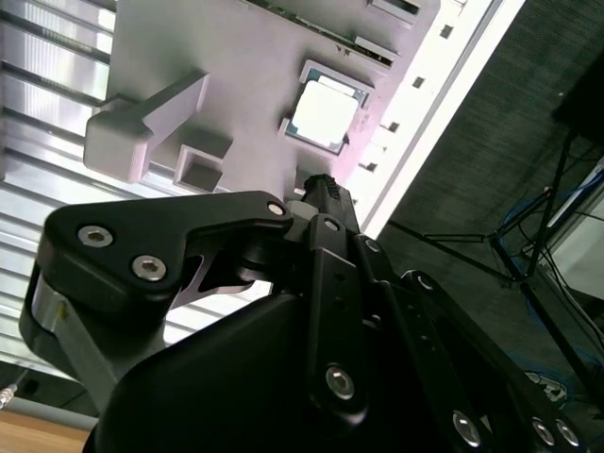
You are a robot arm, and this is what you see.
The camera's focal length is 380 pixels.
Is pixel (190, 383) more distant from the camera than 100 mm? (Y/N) N.
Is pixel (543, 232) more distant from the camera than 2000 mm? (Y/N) N.
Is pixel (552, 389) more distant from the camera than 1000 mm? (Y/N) Y.
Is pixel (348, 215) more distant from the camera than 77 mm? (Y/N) Y.
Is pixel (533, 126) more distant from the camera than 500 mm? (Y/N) Y.
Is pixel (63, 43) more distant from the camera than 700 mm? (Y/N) N.
